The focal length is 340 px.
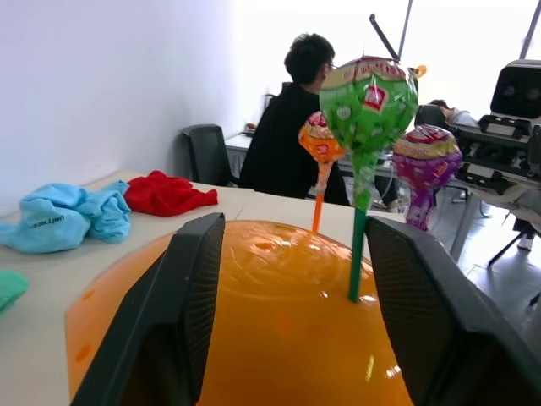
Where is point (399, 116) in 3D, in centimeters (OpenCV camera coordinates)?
(4.4, -3.0, 11.0)

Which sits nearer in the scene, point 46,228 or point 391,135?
point 391,135

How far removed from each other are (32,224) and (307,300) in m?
0.57

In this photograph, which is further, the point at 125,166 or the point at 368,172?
the point at 125,166

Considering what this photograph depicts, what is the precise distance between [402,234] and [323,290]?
2.05 inches

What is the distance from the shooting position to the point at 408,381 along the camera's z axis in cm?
7.4

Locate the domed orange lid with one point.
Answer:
[270,331]

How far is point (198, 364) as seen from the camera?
2.73 inches

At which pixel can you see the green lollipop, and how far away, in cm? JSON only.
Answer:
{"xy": [368, 105], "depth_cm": 10.8}

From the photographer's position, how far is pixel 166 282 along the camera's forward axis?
6.6cm

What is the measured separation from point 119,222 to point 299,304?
1.822ft

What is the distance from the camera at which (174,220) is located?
699mm

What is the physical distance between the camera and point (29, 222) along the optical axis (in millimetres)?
534

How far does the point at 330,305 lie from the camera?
119mm

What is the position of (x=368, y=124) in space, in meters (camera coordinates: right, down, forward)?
(0.033, -0.027, 0.110)

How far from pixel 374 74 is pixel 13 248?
61.4cm

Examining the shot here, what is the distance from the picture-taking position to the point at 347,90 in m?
0.11

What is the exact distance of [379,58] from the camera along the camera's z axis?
11.2cm

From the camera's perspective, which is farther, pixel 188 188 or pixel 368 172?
pixel 188 188
